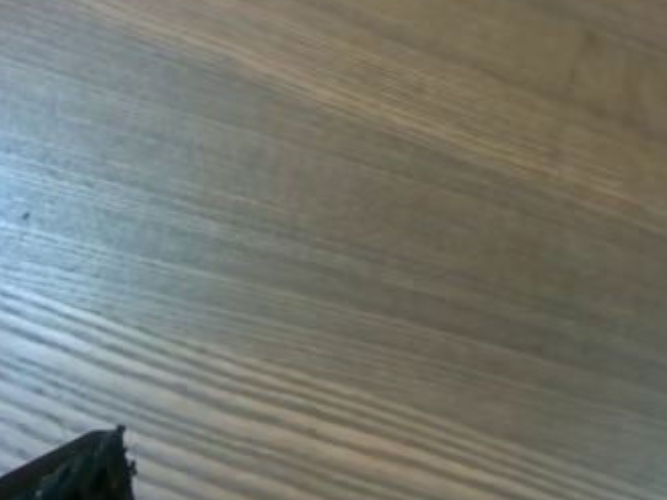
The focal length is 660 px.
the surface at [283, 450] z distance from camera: 11 in
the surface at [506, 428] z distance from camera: 11 in
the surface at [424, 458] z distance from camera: 11 in
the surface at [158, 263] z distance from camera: 11 in
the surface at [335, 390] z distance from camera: 11 in
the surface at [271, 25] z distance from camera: 13 in
